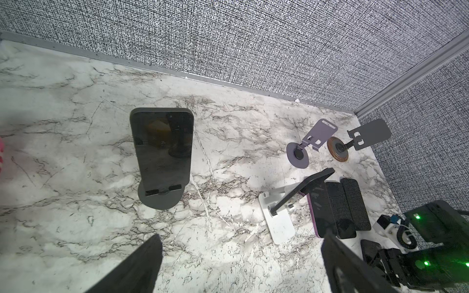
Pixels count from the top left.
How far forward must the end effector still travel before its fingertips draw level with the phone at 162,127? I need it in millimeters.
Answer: 134 mm.
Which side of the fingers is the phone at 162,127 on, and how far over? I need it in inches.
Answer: Probably 3.8 in to the left.
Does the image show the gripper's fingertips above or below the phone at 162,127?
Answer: In the image, the gripper's fingertips are below the phone at 162,127.
